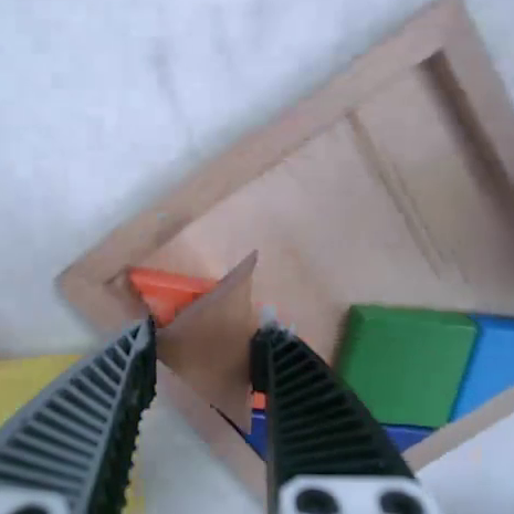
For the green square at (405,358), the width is 0.037 m.
